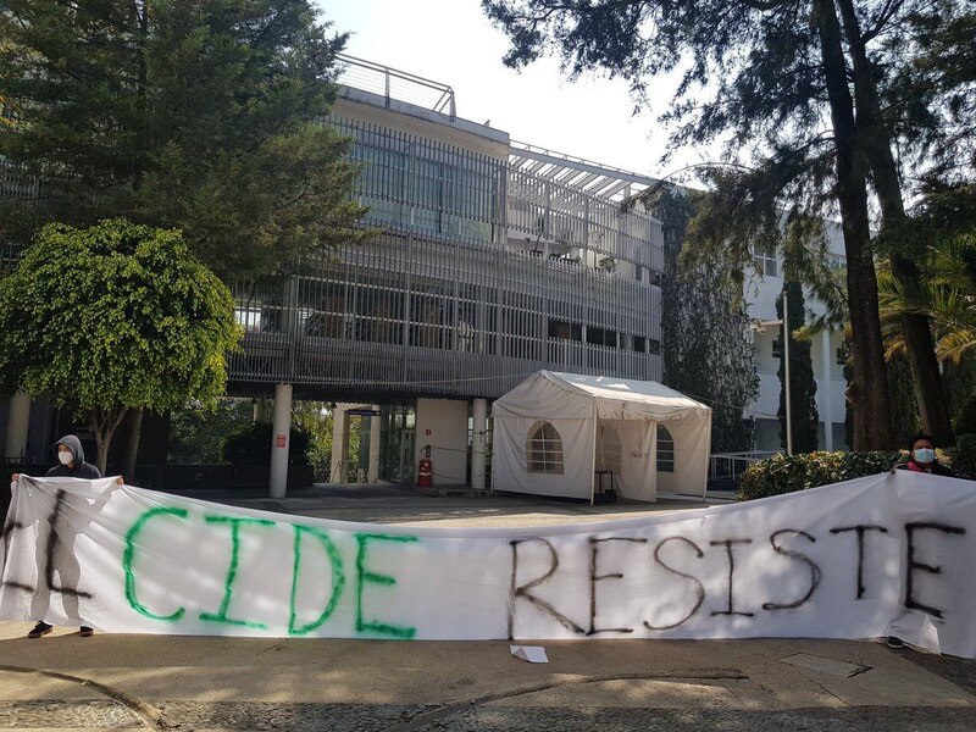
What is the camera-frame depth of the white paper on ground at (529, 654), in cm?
572.7
